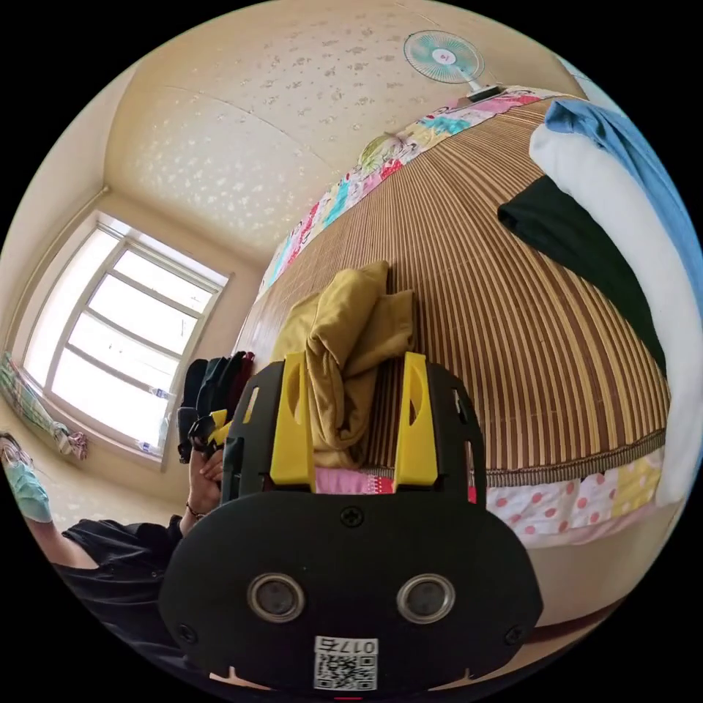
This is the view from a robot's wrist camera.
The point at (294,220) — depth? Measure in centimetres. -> Approx. 158.6 cm.
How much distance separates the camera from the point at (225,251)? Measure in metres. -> Approx. 1.915 m.
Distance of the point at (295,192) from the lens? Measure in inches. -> Approx. 52.5 in.
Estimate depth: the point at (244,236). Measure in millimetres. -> Approx. 1743 mm.
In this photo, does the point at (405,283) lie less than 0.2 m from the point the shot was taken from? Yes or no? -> No.
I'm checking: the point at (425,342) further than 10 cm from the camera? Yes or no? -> Yes.
